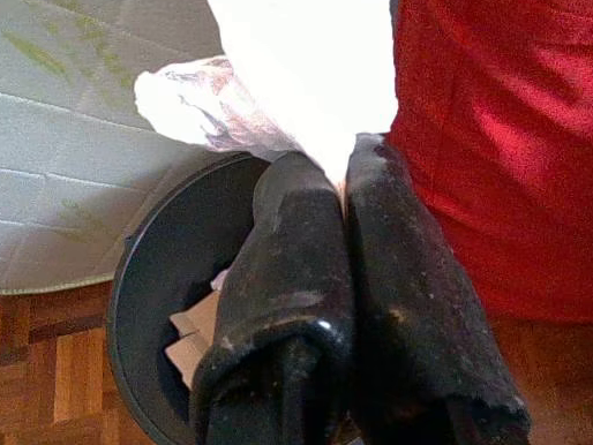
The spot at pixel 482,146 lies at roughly 315 millimeters from the camera.
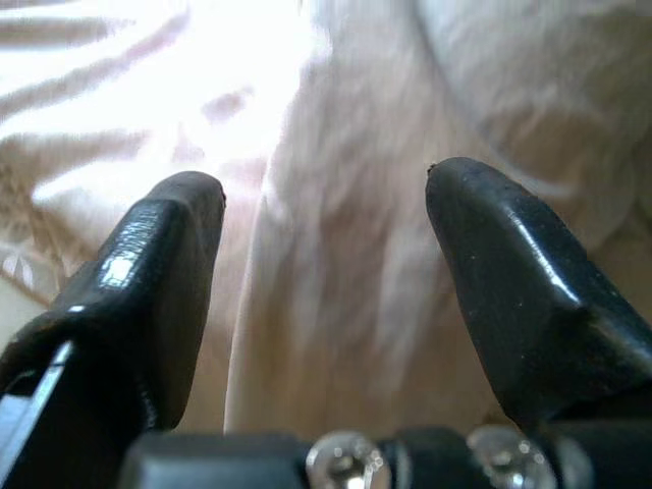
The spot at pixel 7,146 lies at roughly 201 millimeters from the camera.
